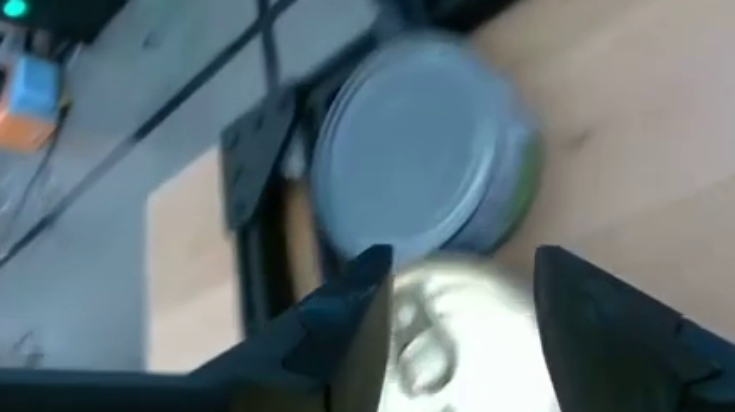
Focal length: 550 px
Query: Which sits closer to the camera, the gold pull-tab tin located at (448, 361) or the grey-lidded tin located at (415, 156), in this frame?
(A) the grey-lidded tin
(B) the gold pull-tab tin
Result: B
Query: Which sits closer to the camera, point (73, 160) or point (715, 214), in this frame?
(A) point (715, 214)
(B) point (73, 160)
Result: A
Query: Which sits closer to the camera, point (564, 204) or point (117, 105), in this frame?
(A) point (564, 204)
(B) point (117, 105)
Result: A
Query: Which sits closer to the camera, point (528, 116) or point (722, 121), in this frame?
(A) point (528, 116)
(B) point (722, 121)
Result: B
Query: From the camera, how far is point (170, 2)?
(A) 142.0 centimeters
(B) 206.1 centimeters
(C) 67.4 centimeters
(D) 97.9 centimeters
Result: A
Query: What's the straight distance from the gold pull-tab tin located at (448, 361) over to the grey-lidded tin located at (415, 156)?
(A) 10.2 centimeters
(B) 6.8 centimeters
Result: B
